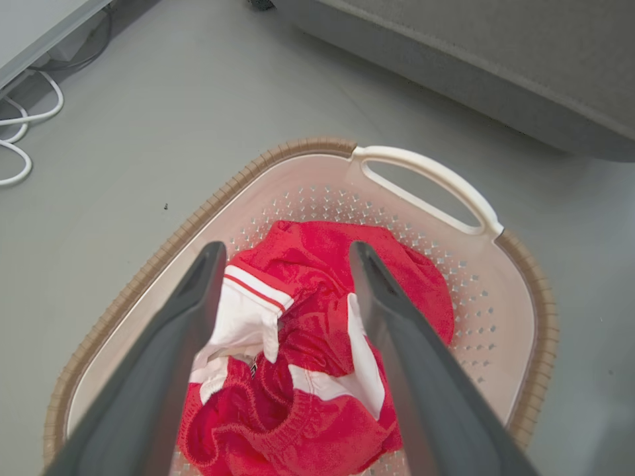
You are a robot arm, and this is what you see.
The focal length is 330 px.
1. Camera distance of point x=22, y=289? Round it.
About 37 cm from the camera.
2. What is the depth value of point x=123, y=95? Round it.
48 cm, roughly.
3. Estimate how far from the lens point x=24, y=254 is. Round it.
I'd say 38 cm.
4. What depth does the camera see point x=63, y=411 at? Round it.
Estimated at 19 cm.
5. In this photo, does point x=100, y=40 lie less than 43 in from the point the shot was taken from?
yes
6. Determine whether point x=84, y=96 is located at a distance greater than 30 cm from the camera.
yes
